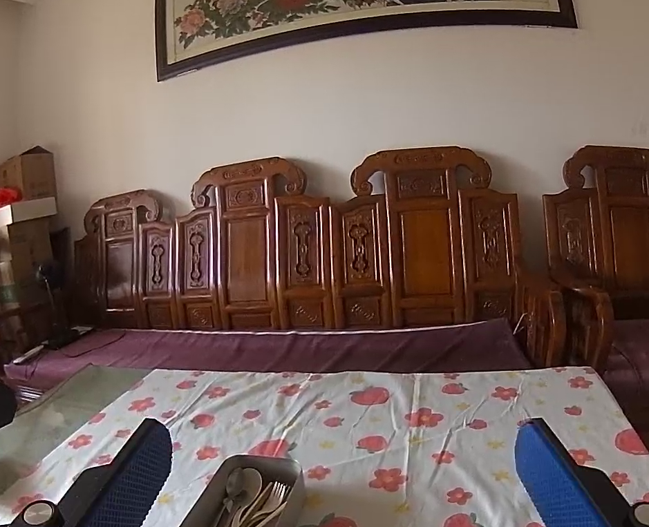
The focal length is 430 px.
Please tell me the depth of the spot at x=160, y=99 as seen from the camera. (in m) No need to be exact.
1.8

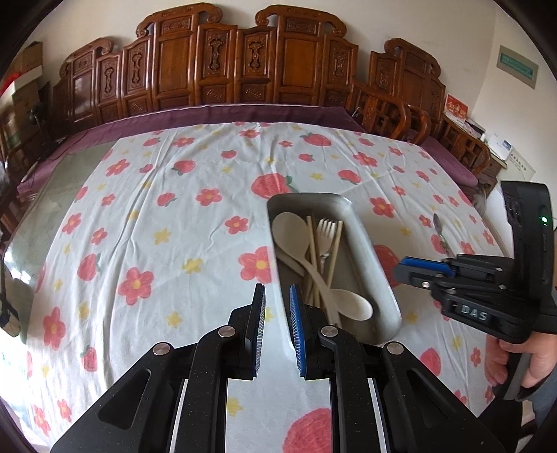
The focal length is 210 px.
Please tell me the depth of the spot at x=201, y=182 as seen from the camera. (in m) No need to be exact.
0.4

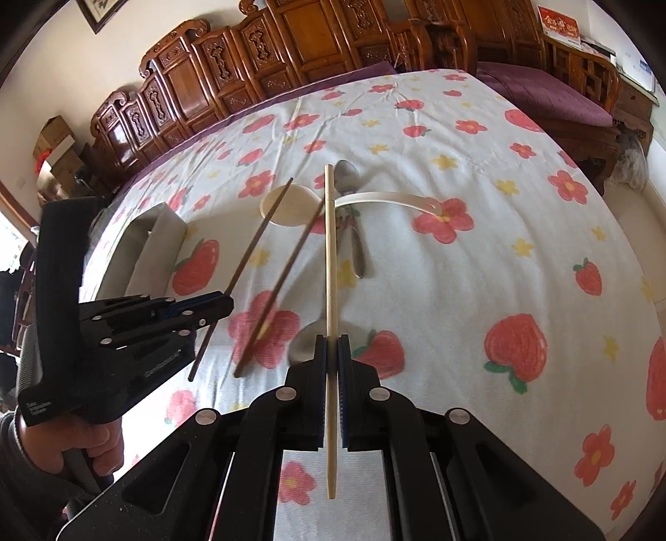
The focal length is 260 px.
Please tell me the depth of the spot at x=177, y=254 as seen from the camera. (in m) No need to be exact.
0.3

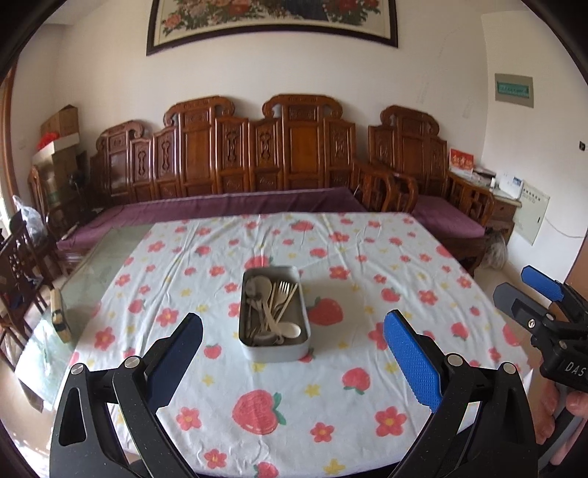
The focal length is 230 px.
Please tell me the depth of the spot at x=246, y=66 as seen from the camera. (in m) No need to be exact.
1.1

